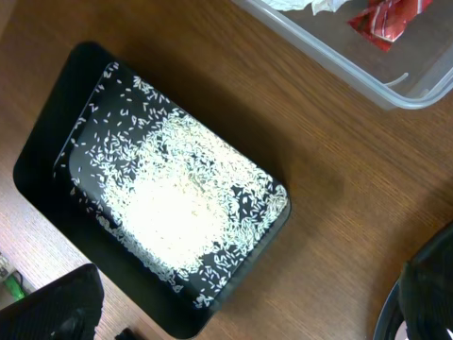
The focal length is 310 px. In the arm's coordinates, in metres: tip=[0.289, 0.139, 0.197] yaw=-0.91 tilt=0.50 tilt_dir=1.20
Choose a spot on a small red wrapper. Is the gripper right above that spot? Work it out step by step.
Small red wrapper: pixel (384, 17)
Spot straight below the gripper: (310, 200)
Offset right in the picture ≈ 0.058 m
Offset up in the picture ≈ 0.149 m
Picture right, in the arm's axes = (cos(yaw), sin(yaw)) = (cos(-0.91), sin(-0.91)) = (0.614, -0.790)
Picture up, in the arm's axes = (-sin(yaw), cos(yaw)) = (0.790, 0.614)
Move = offset right × picture right + offset up × picture up = 0.058 × (0.614, -0.790) + 0.149 × (0.790, 0.614) = (0.153, 0.046) m
New position = tip + move = (0.289, 0.139) + (0.153, 0.046) = (0.442, 0.185) m
Length of the move = √(0.153² + 0.046²) = 0.160 m
Lined up (within 0.02 m)? 0.160 ≥ 0.02, so no
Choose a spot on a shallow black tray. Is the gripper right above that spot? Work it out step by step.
Shallow black tray: pixel (49, 189)
Spot straight below the gripper: (310, 200)
Offset right in the picture ≈ -0.306 m
Offset up in the picture ≈ 0.001 m
Picture right, in the arm's axes = (cos(yaw), sin(yaw)) = (cos(-0.91), sin(-0.91)) = (0.614, -0.790)
Picture up, in the arm's axes = (-sin(yaw), cos(yaw)) = (0.790, 0.614)
Move = offset right × picture right + offset up × picture up = -0.306 × (0.614, -0.790) + 0.001 × (0.790, 0.614) = (-0.187, 0.242) m
New position = tip + move = (0.289, 0.139) + (-0.187, 0.242) = (0.102, 0.381) m
Length of the move = √((-0.187)² + 0.242²) = 0.306 m
Lined up (within 0.02 m)? 0.306 ≥ 0.02, so no
